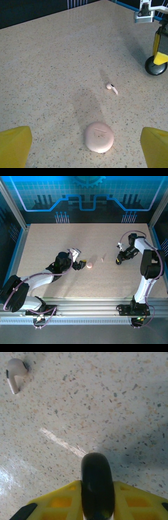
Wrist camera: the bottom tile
Distance from the claw tips to the black disc at 96,474 is estimated at 2 centimetres.
